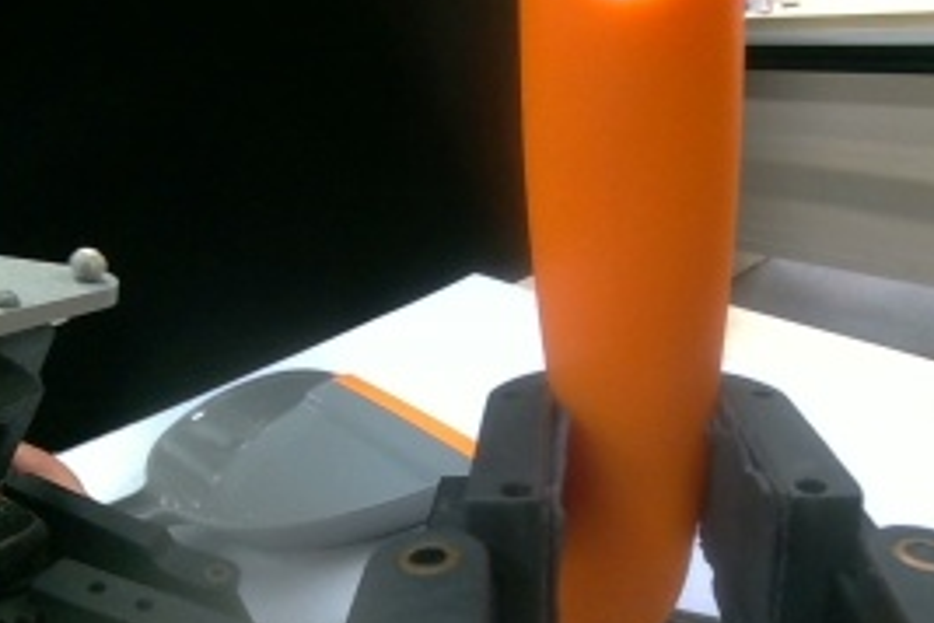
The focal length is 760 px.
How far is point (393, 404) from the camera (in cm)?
46.2
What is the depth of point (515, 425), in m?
0.086
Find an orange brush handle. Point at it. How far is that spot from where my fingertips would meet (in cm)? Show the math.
Where the fingertips would meet: at (622, 434), depth ≈ 11.2 cm
Orange brush handle: at (631, 57), depth ≈ 7.3 cm
Forward = object depth - fingertip depth = 7.3 - 11.2 = -3.9 cm
Right of the fingertips ≈ -0.2 cm
Down from the fingertips ≈ -3.9 cm
Total distance = √(forward² + right² + down²) = √((-3.9)² + (-0.2)² + (-3.9)²) = 5.5 cm
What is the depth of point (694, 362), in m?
0.086
